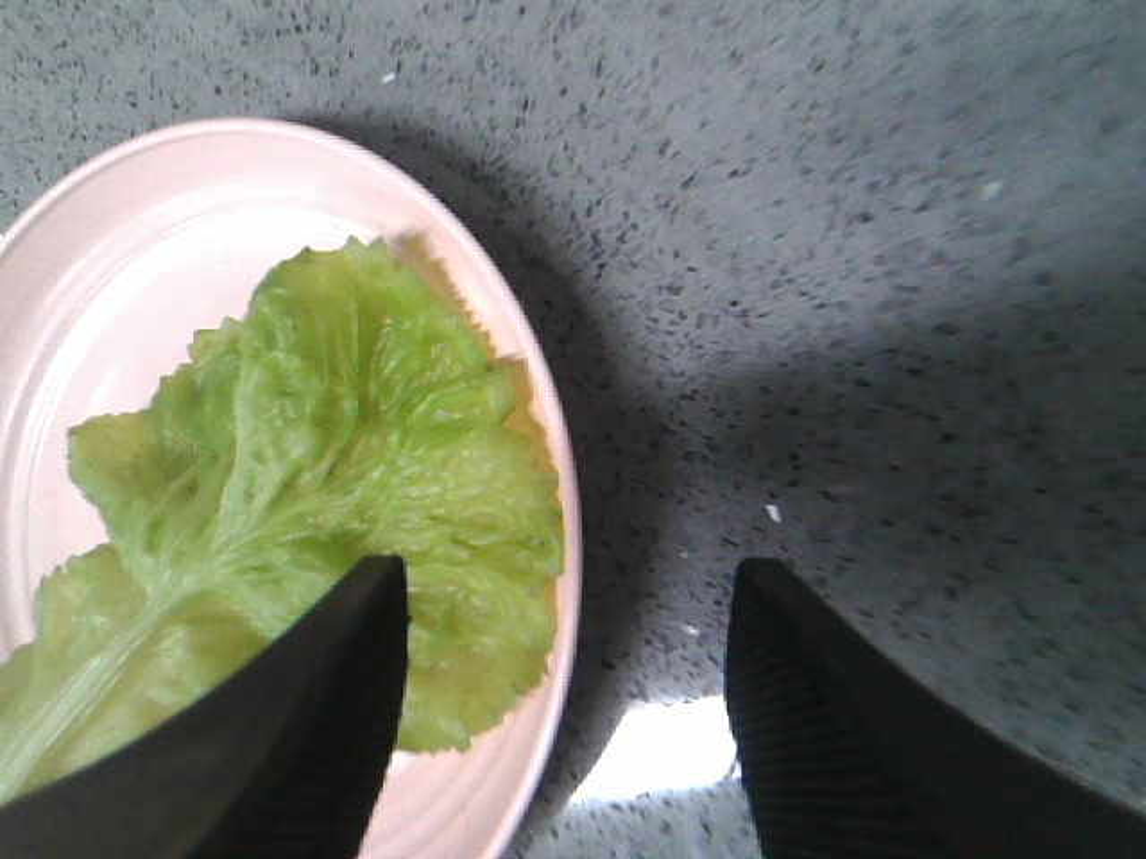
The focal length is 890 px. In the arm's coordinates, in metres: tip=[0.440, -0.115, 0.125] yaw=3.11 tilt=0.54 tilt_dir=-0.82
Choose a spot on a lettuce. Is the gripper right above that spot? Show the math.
Lettuce: pixel (328, 430)
Spot straight below the gripper: (678, 556)
Error right in the picture ≈ -0.074 m
Error up in the picture ≈ 0.023 m
Picture right, in the arm's axes = (cos(yaw), sin(yaw)) = (cos(3.11), sin(3.11)) = (-1.000, 0.032)
Picture up, in the arm's axes = (-sin(yaw), cos(yaw)) = (-0.032, -1.000)
Move = error right * picture right + error up * picture up = -0.074 * (-1.000, 0.032) + 0.023 * (-0.032, -1.000) = (0.073, -0.025) m
New position = tip + move = (0.440, -0.115) + (0.073, -0.025) = (0.513, -0.140) m
Length of the move = sqrt(0.073^2 + (-0.025)^2) = 0.077 m
Lined up (within 0.02 m)? 0.077 >= 0.02, so no
